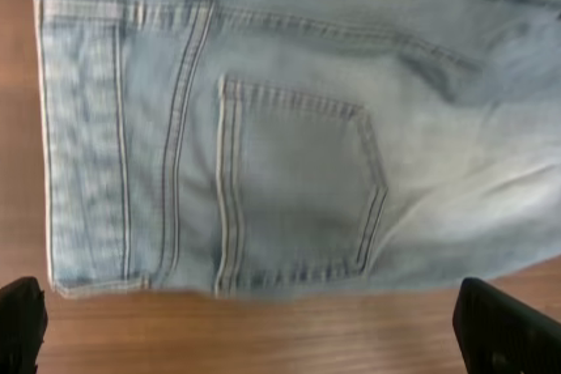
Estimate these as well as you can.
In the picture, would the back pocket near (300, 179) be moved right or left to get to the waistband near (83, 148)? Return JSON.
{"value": "left"}
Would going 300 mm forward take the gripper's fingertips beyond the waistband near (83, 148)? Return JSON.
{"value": true}
